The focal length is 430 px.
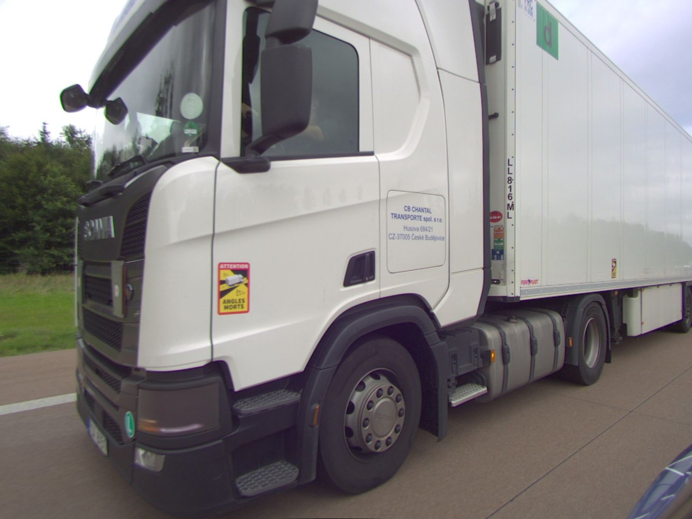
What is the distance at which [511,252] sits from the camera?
3753 millimetres

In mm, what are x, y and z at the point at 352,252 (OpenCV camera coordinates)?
(39, -40, 2676)

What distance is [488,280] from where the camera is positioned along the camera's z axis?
3636 mm

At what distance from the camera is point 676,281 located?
8145 mm

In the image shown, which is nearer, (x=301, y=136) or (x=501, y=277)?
(x=301, y=136)

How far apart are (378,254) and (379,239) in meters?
0.10

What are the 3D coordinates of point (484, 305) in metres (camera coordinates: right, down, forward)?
(1.65, 0.52, 5.15)

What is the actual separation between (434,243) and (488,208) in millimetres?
791

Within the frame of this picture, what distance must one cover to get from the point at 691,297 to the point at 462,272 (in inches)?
318

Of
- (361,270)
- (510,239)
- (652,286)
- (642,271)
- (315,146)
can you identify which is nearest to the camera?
(315,146)

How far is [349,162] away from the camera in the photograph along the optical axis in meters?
2.61

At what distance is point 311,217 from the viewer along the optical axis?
2.51 meters

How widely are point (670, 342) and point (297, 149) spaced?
321 inches

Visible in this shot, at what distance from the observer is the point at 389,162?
2.78 meters

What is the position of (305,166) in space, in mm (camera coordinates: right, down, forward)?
(-234, -526, 2508)

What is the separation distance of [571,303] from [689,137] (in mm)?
5867

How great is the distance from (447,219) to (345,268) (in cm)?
104

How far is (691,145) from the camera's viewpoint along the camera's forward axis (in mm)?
8658

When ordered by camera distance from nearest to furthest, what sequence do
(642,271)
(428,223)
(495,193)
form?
(428,223) → (495,193) → (642,271)

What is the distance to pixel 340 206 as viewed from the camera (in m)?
2.61

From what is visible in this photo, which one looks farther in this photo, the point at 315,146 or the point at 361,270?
the point at 361,270

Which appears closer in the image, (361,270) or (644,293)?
(361,270)

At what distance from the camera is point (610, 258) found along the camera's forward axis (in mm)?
5414
